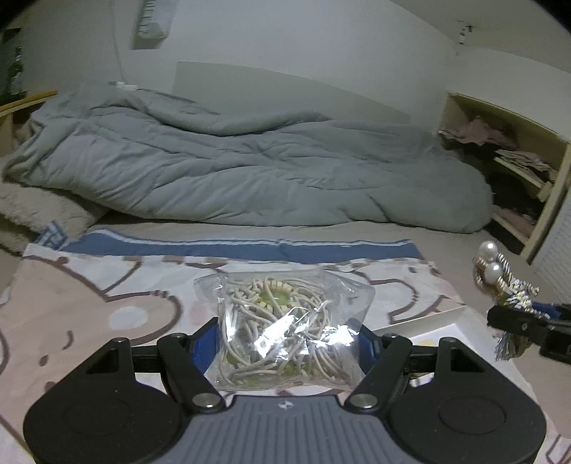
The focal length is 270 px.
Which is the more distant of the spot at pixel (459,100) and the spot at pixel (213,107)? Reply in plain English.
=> Measured from the camera, the farther of the spot at pixel (459,100) and the spot at pixel (213,107) is the spot at pixel (459,100).
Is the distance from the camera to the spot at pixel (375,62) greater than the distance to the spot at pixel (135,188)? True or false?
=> true
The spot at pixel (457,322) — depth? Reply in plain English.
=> From the lens, the spot at pixel (457,322) is about 47.7cm away.
